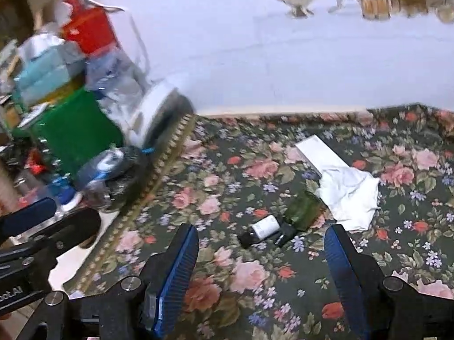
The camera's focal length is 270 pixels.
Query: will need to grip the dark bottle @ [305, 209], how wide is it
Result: I'd estimate 42 mm.
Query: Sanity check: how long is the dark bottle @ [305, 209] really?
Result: I'd put the dark bottle @ [305, 209] at 92 mm.
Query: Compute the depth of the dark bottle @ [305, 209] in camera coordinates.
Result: Roughly 386 mm from the viewpoint.
